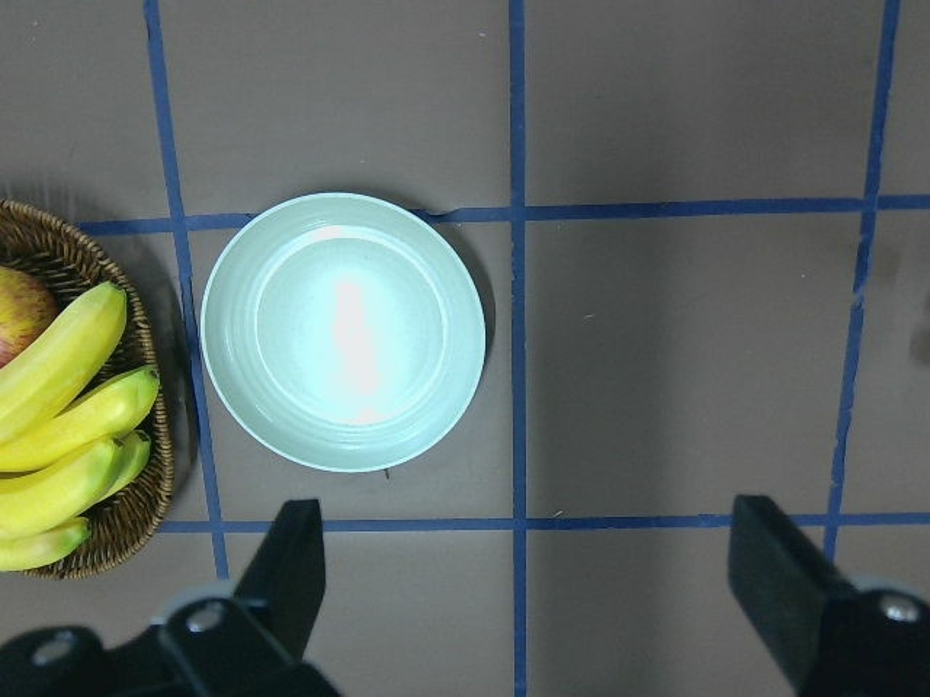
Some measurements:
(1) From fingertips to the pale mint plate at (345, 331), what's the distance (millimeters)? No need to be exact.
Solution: ~345 millimetres
